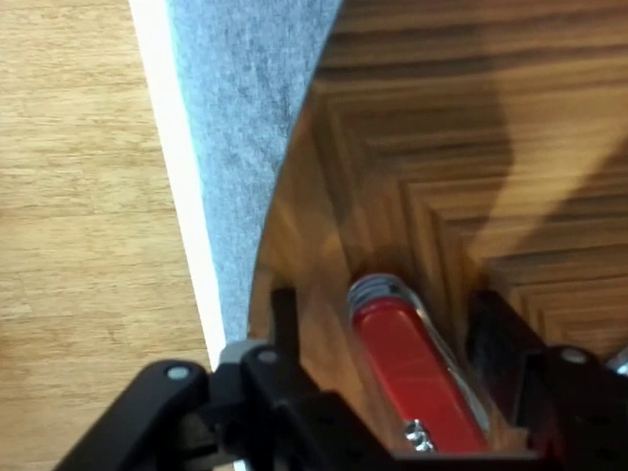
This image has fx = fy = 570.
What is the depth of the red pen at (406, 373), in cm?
16.7
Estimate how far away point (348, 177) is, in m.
0.14
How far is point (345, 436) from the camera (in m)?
0.09
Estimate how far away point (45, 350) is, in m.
1.44
